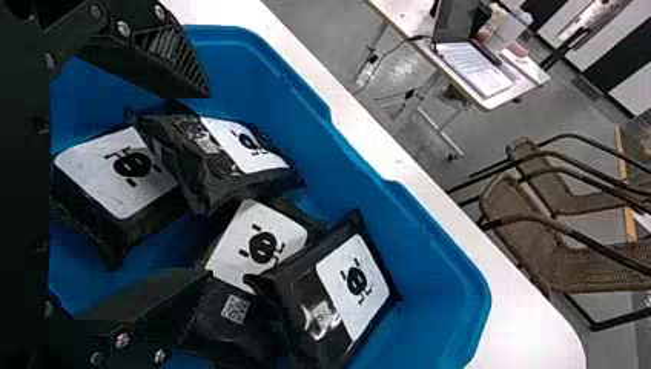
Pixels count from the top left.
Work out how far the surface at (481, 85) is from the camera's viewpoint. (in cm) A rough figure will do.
102 cm.
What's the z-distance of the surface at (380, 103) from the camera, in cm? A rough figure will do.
179 cm.
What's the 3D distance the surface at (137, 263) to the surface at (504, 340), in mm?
354 mm.
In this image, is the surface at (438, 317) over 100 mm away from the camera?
Yes.
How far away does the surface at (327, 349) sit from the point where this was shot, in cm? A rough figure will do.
20 cm.
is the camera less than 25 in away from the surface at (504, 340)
Yes.
